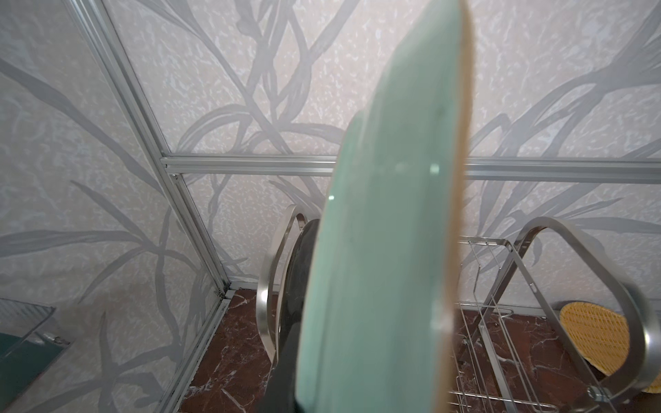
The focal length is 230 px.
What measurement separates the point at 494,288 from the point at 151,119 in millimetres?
690

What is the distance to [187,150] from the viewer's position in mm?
500

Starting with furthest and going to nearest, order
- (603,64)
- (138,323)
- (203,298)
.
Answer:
1. (203,298)
2. (138,323)
3. (603,64)

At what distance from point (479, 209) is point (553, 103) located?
20.8 centimetres

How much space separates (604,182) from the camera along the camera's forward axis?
15.71 inches

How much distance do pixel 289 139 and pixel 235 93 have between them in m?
0.121

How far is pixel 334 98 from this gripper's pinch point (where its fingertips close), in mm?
387

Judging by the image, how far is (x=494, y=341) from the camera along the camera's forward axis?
0.549 meters

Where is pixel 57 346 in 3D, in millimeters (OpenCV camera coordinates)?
(-318, 154, 271)

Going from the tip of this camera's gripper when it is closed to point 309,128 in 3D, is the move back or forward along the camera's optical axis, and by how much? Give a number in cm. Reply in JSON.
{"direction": "forward", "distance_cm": 34.9}

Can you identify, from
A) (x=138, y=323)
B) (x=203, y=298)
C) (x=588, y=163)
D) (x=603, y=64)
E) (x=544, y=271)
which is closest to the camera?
(x=603, y=64)

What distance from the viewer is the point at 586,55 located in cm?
33.1

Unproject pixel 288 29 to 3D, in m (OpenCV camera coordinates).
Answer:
(-0.063, -0.256, 0.360)

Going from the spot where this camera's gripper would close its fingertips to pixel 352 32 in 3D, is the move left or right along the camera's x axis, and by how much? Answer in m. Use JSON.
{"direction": "right", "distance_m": 0.036}

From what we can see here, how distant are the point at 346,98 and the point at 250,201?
31.4 centimetres

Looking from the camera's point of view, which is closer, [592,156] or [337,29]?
[337,29]

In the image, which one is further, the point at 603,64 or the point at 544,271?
the point at 544,271

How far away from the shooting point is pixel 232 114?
0.445 meters

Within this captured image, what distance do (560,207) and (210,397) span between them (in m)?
0.815

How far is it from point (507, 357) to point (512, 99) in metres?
0.516

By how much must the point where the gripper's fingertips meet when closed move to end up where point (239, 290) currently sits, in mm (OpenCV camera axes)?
(-270, 189, 604)

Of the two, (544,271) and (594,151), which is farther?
(544,271)

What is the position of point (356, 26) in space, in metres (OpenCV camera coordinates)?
(0.041, -0.252, 0.347)

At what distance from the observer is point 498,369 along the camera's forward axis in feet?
1.227

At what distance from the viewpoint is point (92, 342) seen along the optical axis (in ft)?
1.318

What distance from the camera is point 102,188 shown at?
1.338ft

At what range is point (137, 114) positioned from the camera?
432mm
